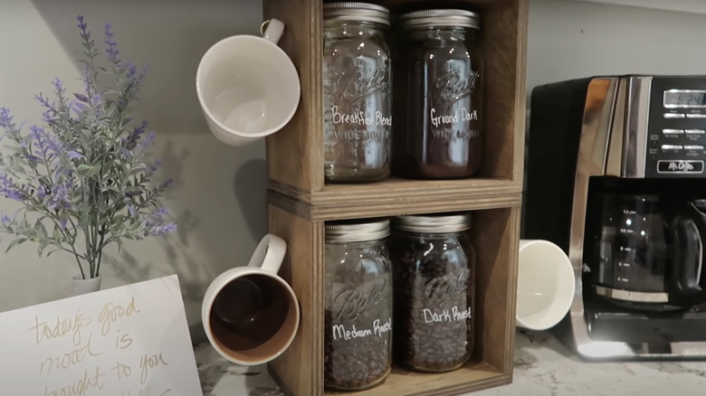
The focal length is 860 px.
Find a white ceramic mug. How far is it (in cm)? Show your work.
Position in the image: (252, 308)
Edges: (236, 363), (272, 235)
Size in the image = √((272 - 236)² + (363 - 235)²) = 133 px
Real size ≈ 13.3 cm
Depth = focal length · real size / size in the image = 860 · 13.3 / 133 = 86.0 cm
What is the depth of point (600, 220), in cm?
98.0
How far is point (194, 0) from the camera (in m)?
0.928
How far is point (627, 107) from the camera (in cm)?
90.5
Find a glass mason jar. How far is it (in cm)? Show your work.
Position in the image: (357, 305)
Edges: (357, 388), (358, 221)
Size in the image = √((358 - 357)² + (388 - 221)²) = 167 px
Real size ≈ 16.4 cm
Depth = focal length · real size / size in the image = 860 · 16.4 / 167 = 84.5 cm
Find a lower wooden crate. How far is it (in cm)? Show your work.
Position in the image: (401, 381)
Edges: (300, 303), (515, 296)
Size in the image = √((515 - 300)² + (303 - 296)²) = 215 px
Real size ≈ 22.1 cm
Depth = focal length · real size / size in the image = 860 · 22.1 / 215 = 88.4 cm
